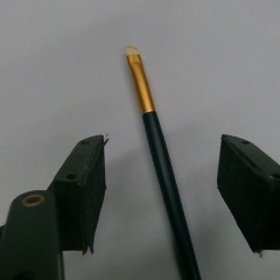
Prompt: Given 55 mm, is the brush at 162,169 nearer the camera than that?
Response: no

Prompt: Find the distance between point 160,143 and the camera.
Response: 122 mm

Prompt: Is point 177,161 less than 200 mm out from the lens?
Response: yes

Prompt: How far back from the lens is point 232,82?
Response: 135 mm

